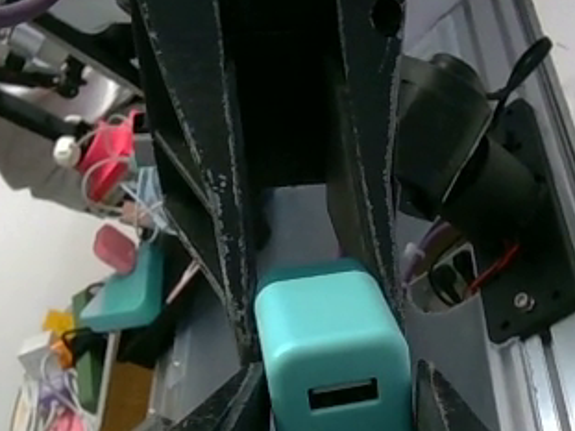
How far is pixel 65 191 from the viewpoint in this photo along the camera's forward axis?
1.591 meters

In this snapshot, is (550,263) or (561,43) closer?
(550,263)

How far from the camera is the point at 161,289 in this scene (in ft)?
3.031

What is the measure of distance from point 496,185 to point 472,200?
0.019m

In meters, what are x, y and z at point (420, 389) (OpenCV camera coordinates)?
(0.024, 0.031, 0.125)

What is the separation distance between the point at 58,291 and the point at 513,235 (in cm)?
134.6

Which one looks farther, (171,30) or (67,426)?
(67,426)

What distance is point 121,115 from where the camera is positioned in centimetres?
150.1

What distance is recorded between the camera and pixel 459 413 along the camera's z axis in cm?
11.0

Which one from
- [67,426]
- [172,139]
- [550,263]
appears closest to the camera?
[172,139]

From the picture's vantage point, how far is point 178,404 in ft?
2.668

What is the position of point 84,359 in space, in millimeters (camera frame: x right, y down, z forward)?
(-338, 243, 1240)

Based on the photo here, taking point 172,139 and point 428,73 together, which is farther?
point 428,73

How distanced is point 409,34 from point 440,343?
360 mm

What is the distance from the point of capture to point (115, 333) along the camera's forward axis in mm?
977

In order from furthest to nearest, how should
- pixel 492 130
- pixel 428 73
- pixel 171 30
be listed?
1. pixel 492 130
2. pixel 428 73
3. pixel 171 30

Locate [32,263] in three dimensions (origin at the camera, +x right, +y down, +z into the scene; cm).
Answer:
(-62.6, 12.3, 187.0)

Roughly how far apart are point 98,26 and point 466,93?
0.291 meters

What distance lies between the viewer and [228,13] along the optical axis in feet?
0.572

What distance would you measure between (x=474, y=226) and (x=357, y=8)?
325 mm

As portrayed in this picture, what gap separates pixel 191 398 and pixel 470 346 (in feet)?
1.315

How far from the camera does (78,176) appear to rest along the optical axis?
5.108ft

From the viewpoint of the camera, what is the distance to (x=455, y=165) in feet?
1.385
